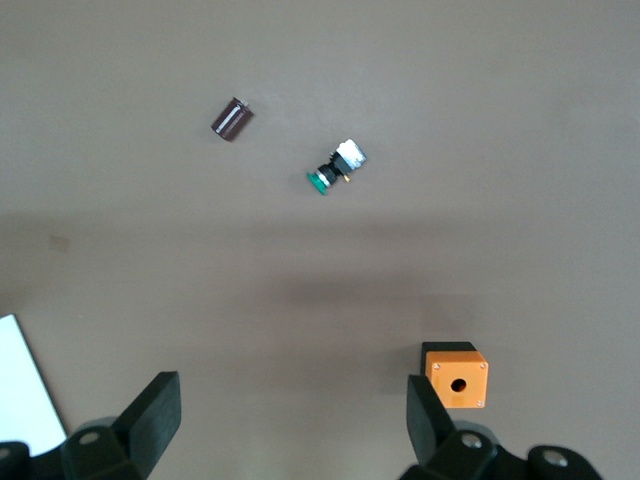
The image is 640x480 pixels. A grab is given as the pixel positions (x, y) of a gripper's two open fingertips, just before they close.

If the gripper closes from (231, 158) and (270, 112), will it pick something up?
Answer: No

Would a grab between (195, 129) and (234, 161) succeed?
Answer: No

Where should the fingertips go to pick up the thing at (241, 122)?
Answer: [[218, 107], [248, 133]]

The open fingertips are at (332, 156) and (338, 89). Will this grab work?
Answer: No

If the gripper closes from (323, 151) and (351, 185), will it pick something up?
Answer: Yes

